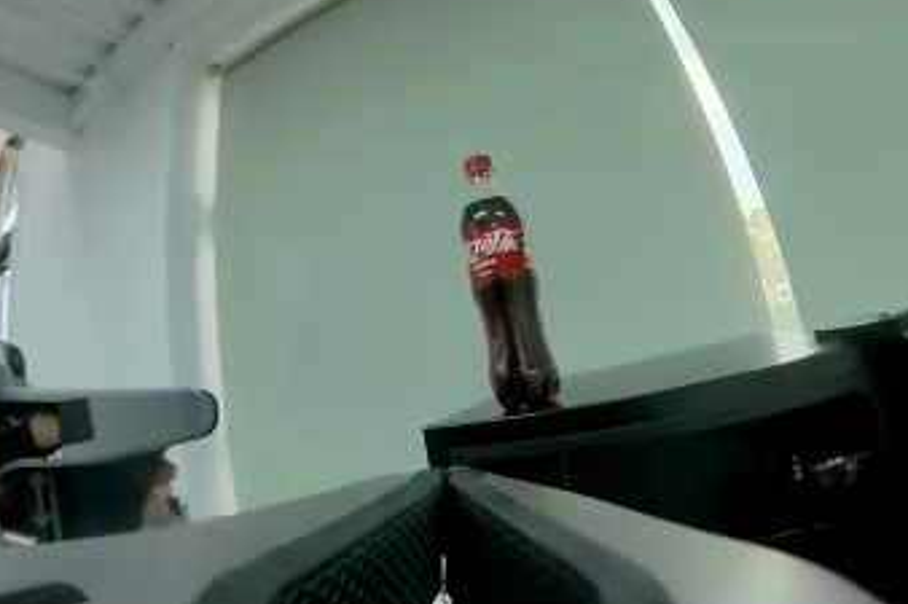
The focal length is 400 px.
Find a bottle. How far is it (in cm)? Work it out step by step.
Location: (517, 285)
Edge pixels: (470, 290), (536, 277)
Span in the image = √((536 − 470)² + (290 − 277)²) = 67 px
True span ≈ 5.9 cm
Depth = focal length × true span ÷ span in the image = 400 × 5.9 ÷ 67 = 35.2 cm
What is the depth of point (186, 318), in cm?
130.2
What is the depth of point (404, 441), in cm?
107.3
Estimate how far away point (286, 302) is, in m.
1.295
